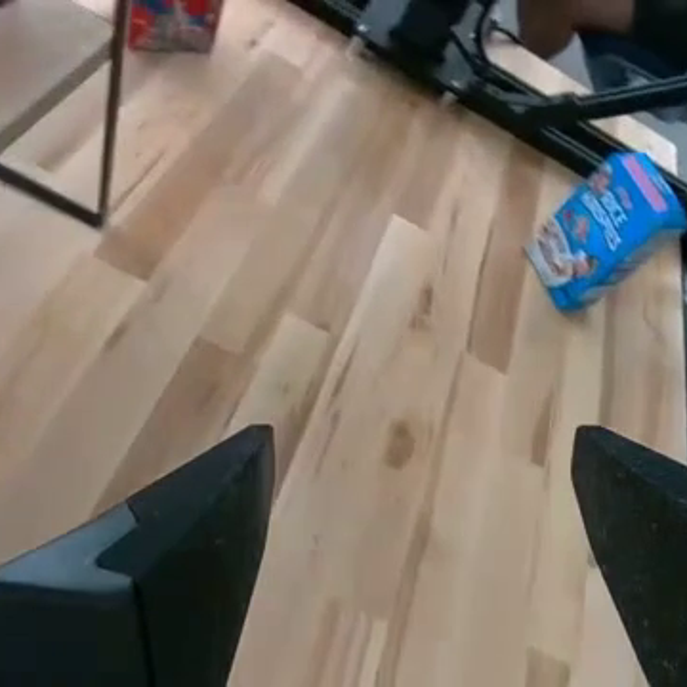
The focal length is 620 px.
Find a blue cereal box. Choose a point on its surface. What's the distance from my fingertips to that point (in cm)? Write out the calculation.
Where the fingertips would meet: at (433, 457), depth ≈ 11.0 cm
Blue cereal box: at (621, 216), depth ≈ 48.7 cm
Forward = object depth − fingertip depth = 48.7 − 11.0 = 37.7 cm
Right of the fingertips ≈ 18.3 cm
Down from the fingertips ≈ -12.3 cm
Straight-line distance = √(forward² + right² + down²) = √(37.7² + 18.3² + (-12.3)²) = 43.7 cm
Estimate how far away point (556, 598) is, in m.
0.41
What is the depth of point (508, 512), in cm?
42.8
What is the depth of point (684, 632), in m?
0.08
